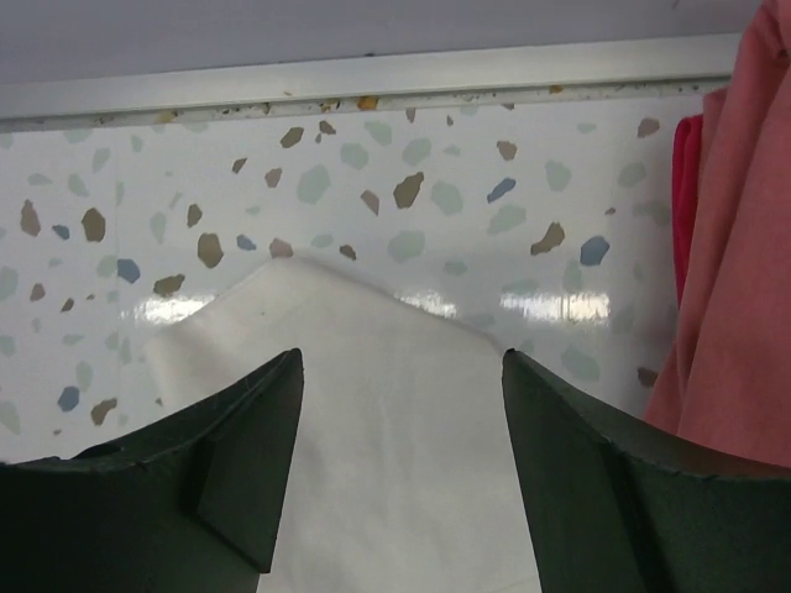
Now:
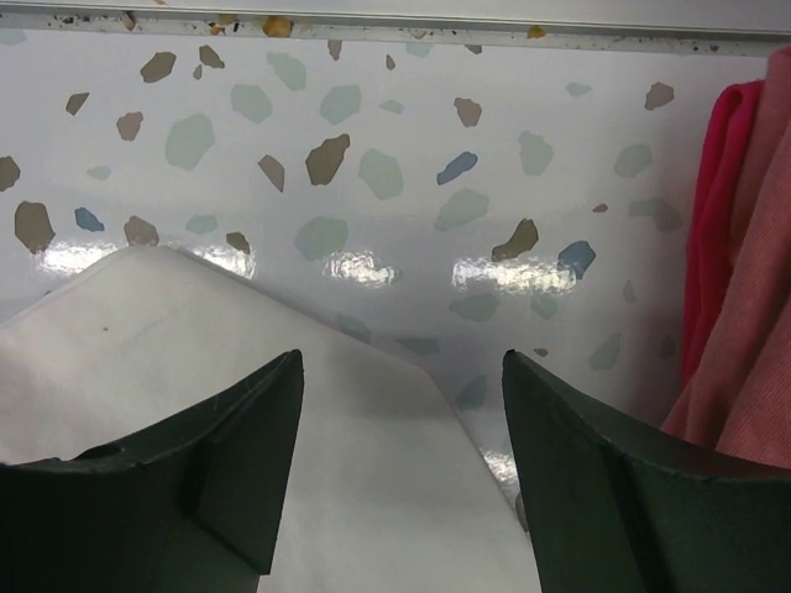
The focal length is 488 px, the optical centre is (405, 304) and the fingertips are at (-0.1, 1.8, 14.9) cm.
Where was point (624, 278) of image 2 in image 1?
[633, 262]
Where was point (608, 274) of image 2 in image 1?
[620, 260]
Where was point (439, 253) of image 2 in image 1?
[491, 251]
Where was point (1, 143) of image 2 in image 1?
[190, 196]
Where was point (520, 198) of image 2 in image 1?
[549, 208]
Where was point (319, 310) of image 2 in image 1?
[407, 296]
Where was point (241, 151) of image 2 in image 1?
[348, 189]
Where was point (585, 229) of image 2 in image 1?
[599, 227]
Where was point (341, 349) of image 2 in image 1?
[424, 323]
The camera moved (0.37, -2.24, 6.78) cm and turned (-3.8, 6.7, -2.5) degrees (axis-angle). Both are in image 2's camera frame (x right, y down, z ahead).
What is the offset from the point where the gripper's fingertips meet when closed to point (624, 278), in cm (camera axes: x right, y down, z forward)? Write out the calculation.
Same point in image 1: (633, 262)
Lens distortion: small
With the camera's turn undone = (633, 262) rotated by (3.8, -6.7, 2.5) degrees = (570, 240)
Disparity in x = 570 - 624 = -54 px
Pixels from centre = 570 - 405 = 165 px
Depth = (focal length * move right - pixels from centre * move ahead) / disparity = (488 * 0.37 - 165 * 6.78) / (-54) = (180.56 - 1118.7) / (-54) = -938.14 / (-54) = 17.4 cm
Right of the camera = (x - centre x) * depth / focal length = (624 - 405) * 17.4 / 488 = 7.8 cm
Down from the camera = (y - centre y) * depth / focal length = (278 - 304) * 17.4 / 488 = -0.9 cm
Offset = (right, down, depth) - fingertips = (7.8, -0.9, 17.4) - (-0.1, 1.8, 14.9) = (7.9, -2.7, 2.5) cm
If I closed now, would that point be between the fingertips? no
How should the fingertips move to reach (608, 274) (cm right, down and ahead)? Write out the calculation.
Same point in image 1: (620, 260)
Lens distortion: small
With the camera's turn undone = (620, 260) rotated by (3.8, -6.7, 2.5) degrees = (559, 238)
Disparity in x = 559 - 608 = -49 px
Pixels from centre = 559 - 405 = 154 px
Depth = (focal length * move right - pixels from centre * move ahead) / disparity = (488 * 0.37 - 154 * 6.78) / (-49) = (180.56 - 1044.12) / (-49) = -863.56 / (-49) = 17.6 cm
Right of the camera = (x - centre x) * depth / focal length = (608 - 405) * 17.6 / 488 = 7.3 cm
Down from the camera = (y - centre y) * depth / focal length = (274 - 304) * 17.6 / 488 = -1.1 cm
Offset = (right, down, depth) - fingertips = (7.3, -1.1, 17.6) - (-0.1, 1.8, 14.9) = (7.4, -2.9, 2.7) cm
If I closed now, would that point be between the fingertips? no
